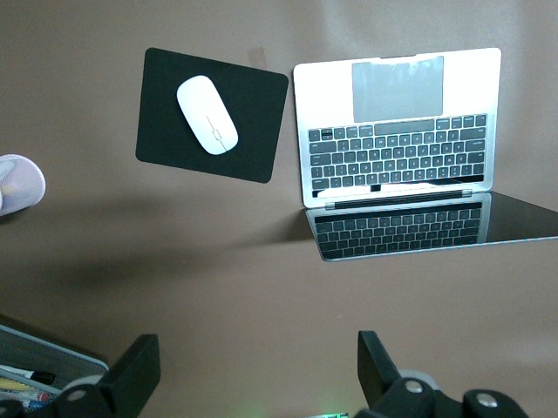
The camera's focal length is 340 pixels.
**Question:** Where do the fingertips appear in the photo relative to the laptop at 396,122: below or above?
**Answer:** below

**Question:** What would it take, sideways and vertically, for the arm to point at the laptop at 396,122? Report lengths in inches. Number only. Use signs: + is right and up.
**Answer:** 7.1, 6.6

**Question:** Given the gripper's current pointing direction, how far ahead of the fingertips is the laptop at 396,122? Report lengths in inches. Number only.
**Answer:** 13.9

